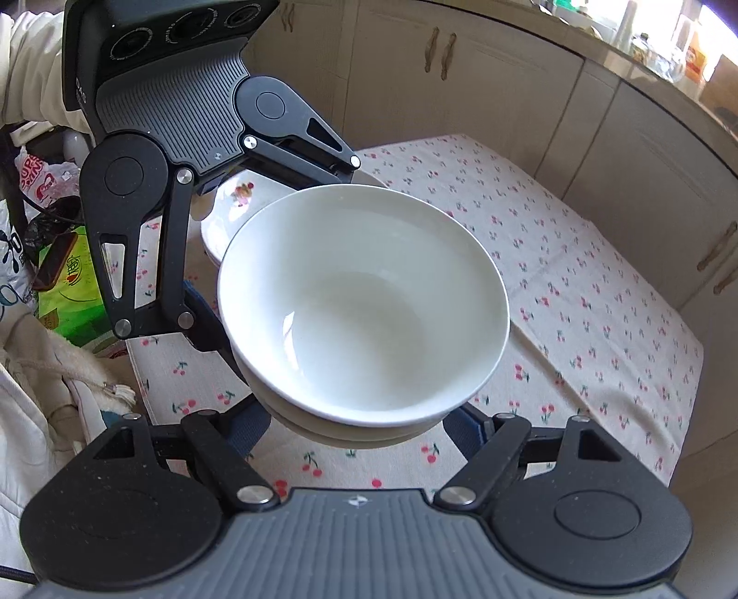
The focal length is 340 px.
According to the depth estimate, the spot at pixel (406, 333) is 146 millimetres from the camera.
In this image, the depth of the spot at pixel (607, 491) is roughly 47 millimetres.
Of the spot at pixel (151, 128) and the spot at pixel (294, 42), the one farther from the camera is the spot at pixel (294, 42).
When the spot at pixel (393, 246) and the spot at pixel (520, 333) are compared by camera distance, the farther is the spot at pixel (520, 333).
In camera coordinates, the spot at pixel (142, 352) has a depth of 240 millimetres.
